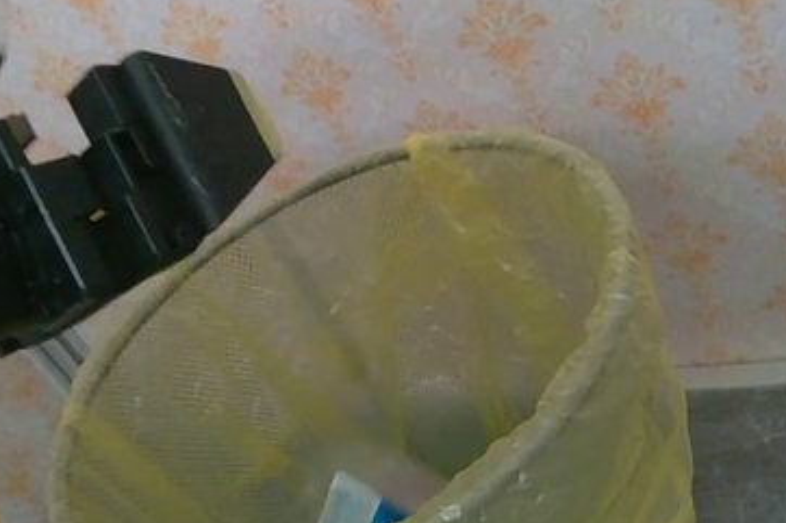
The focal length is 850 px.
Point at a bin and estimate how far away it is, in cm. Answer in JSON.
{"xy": [444, 304], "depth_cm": 49.3}
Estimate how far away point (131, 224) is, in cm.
25.5
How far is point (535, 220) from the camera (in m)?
0.431
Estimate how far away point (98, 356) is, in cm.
40.2
